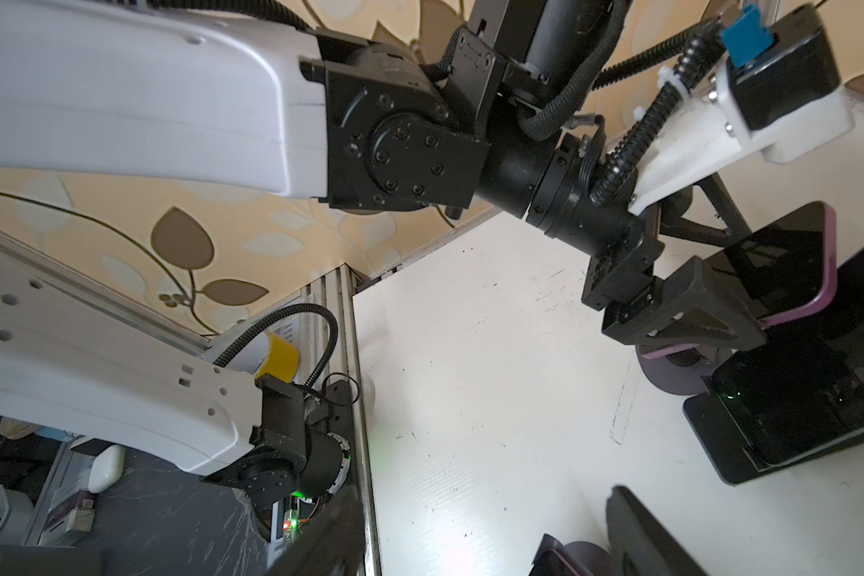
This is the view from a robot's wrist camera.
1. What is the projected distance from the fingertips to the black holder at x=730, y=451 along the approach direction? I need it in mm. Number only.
150
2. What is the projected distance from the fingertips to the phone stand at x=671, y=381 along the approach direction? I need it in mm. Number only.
209
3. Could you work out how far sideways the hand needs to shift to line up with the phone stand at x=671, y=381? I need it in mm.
179 to the right
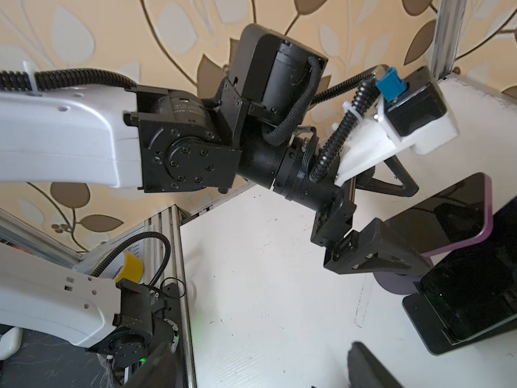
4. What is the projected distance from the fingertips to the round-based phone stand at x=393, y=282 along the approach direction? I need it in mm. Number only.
220
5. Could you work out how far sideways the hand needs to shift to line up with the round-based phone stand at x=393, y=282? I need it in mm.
192 to the right
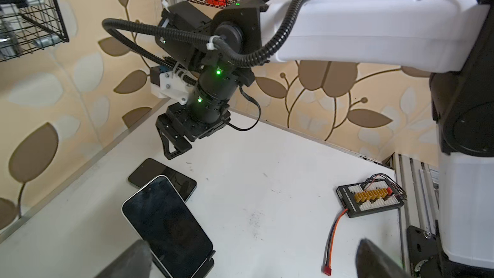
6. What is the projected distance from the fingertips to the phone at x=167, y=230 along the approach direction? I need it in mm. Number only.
155
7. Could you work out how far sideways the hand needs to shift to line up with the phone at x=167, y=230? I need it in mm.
127 to the left
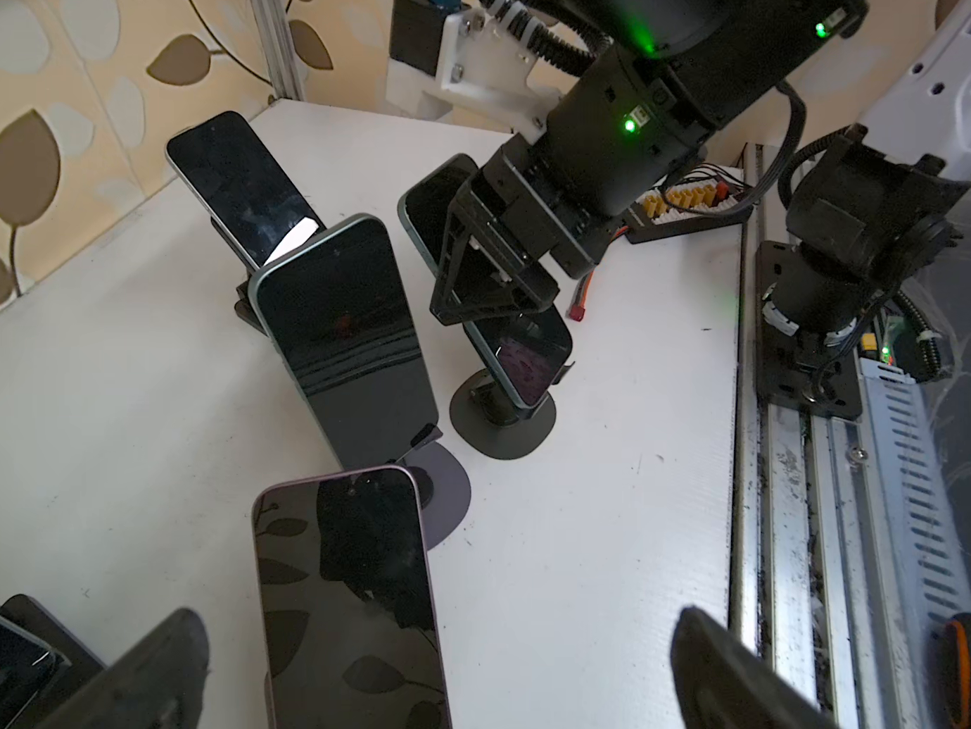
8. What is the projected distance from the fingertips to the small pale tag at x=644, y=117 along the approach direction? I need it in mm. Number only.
154
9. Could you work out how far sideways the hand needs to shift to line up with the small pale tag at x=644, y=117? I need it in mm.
84 to the right
